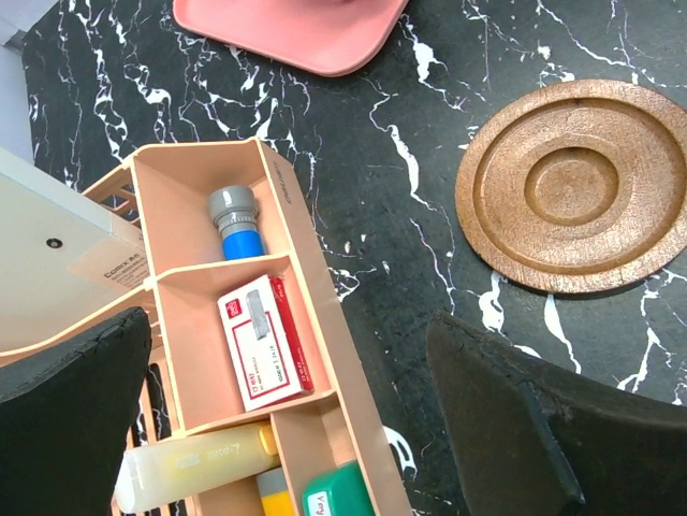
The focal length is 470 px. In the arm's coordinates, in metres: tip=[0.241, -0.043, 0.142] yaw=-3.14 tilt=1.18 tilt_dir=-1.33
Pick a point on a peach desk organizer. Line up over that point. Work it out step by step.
Peach desk organizer: pixel (170, 194)
Spot straight below the gripper: (403, 343)
Error right in the picture ≈ -0.125 m
Error up in the picture ≈ 0.091 m
Picture right, in the arm's axes = (cos(yaw), sin(yaw)) = (cos(-3.14), sin(-3.14)) = (-1.000, -0.002)
Picture up, in the arm's axes = (-sin(yaw), cos(yaw)) = (0.002, -1.000)
Move = error right × picture right + error up × picture up = -0.125 × (-1.000, -0.002) + 0.091 × (0.002, -1.000) = (0.125, -0.091) m
Target = tip + move = (0.241, -0.043) + (0.125, -0.091) = (0.366, -0.134) m
Distance to move = √(0.125² + (-0.091)²) = 0.155 m
Lined up before the move (within 0.02 m)? 0.155 ≥ 0.02, so no
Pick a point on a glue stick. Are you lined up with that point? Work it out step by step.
Glue stick: pixel (234, 220)
Spot straight below the gripper: (403, 343)
Error right in the picture ≈ -0.099 m
Error up in the picture ≈ 0.079 m
Picture right, in the arm's axes = (cos(yaw), sin(yaw)) = (cos(-3.14), sin(-3.14)) = (-1.000, -0.002)
Picture up, in the arm's axes = (-sin(yaw), cos(yaw)) = (0.002, -1.000)
Move = error right × picture right + error up × picture up = -0.099 × (-1.000, -0.002) + 0.079 × (0.002, -1.000) = (0.099, -0.079) m
Target = tip + move = (0.241, -0.043) + (0.099, -0.079) = (0.340, -0.122) m
Distance to move = √(0.099² + (-0.079)²) = 0.127 m
Lined up (within 0.02 m)? 0.127 ≥ 0.02, so no
